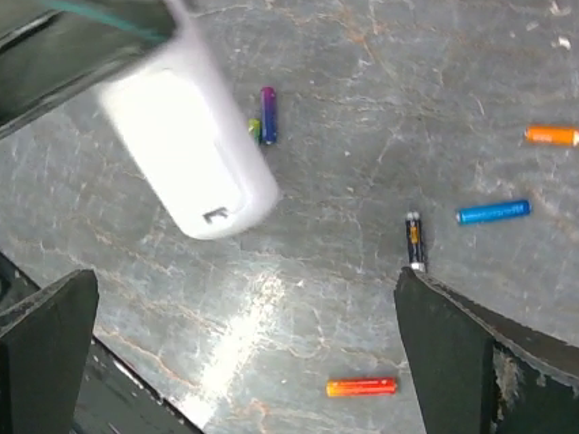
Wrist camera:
In the pointing direction, the distance still to close between the jaws and the blue battery @ (515, 208) is 12.7 cm.
Measured against the claw, the orange battery @ (557, 135) lies right.
The along-axis distance from the fingertips to the orange battery @ (557, 135) works out to 16.2 cm.
To bring the tool in line with the blue battery @ (515, 208), nudge it right.
